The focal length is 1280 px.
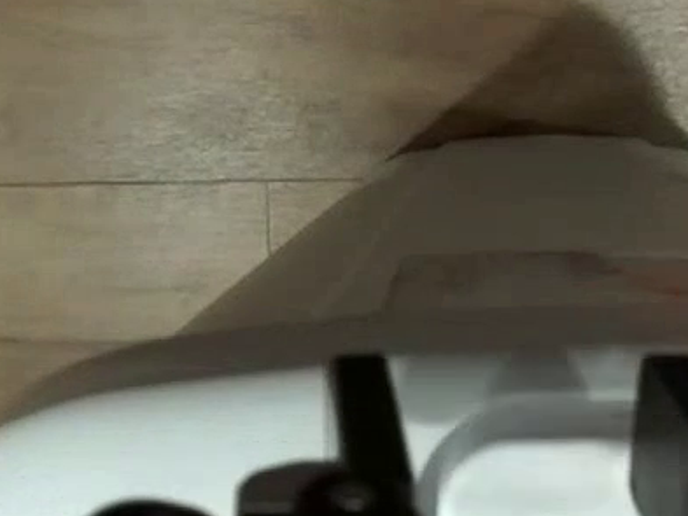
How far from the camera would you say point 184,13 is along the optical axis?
2.499 ft

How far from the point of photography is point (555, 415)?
0.168 metres

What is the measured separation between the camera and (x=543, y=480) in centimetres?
16.6

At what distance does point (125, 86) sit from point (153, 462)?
62.3 centimetres

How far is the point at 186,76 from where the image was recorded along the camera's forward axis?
2.520ft

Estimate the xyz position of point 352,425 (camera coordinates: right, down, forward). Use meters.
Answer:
(0.001, 0.019, 0.148)

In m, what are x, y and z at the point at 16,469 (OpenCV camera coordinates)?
(-0.046, 0.030, 0.176)

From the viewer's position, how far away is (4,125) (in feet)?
2.578

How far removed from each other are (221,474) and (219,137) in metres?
0.611

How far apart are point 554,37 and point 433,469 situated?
0.603 meters

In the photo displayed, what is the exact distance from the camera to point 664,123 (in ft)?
2.430

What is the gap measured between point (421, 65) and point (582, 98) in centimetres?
9.4

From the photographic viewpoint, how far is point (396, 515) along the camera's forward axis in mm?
122

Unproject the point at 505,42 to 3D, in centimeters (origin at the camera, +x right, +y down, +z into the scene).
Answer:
(9.1, -12.2, 74.4)

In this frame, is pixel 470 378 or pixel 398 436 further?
pixel 470 378

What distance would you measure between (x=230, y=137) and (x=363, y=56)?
93 mm

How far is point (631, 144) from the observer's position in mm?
687

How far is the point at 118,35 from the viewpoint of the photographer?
76.8 centimetres

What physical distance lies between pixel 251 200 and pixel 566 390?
616 mm
